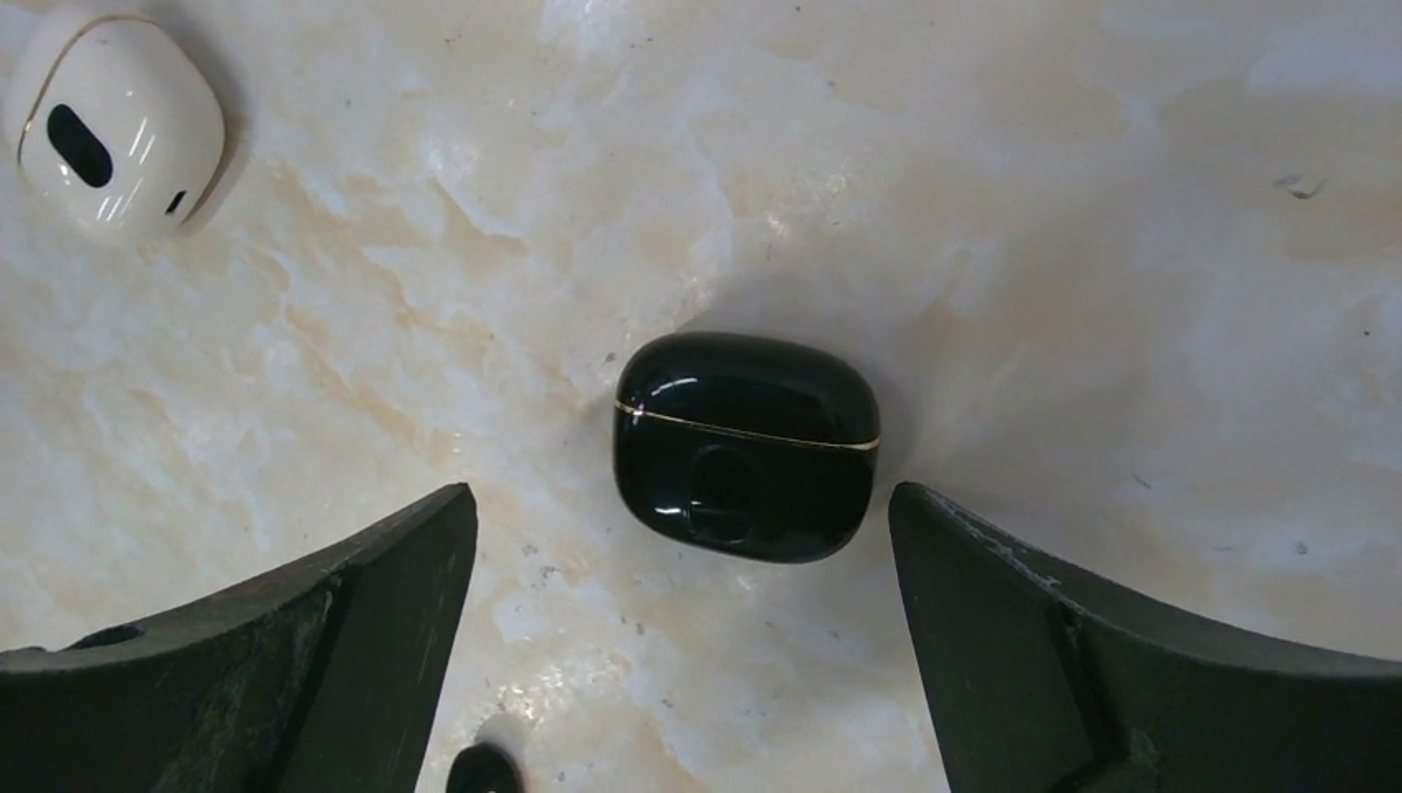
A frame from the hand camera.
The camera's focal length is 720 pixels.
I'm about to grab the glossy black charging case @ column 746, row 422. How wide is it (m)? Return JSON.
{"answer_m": 0.05}
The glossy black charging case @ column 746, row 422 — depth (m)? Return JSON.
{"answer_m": 0.13}
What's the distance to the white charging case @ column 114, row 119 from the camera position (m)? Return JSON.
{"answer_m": 0.16}
